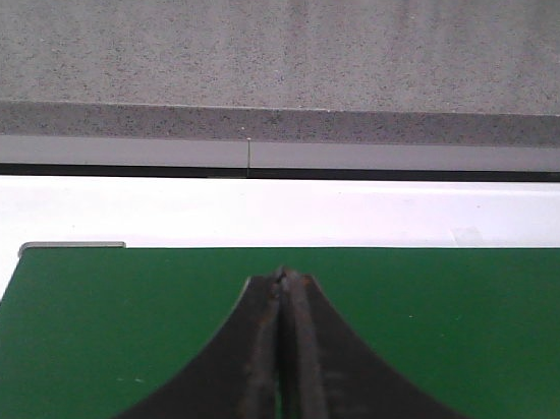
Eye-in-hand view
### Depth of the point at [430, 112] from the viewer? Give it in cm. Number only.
50.6

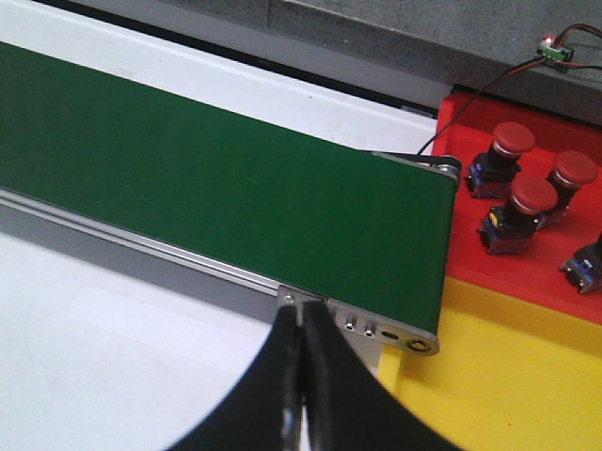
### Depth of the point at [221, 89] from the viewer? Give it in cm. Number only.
54.1

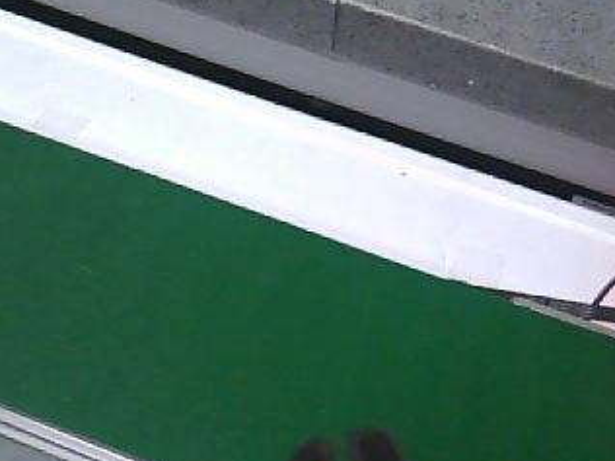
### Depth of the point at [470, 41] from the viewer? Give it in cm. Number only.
55.6

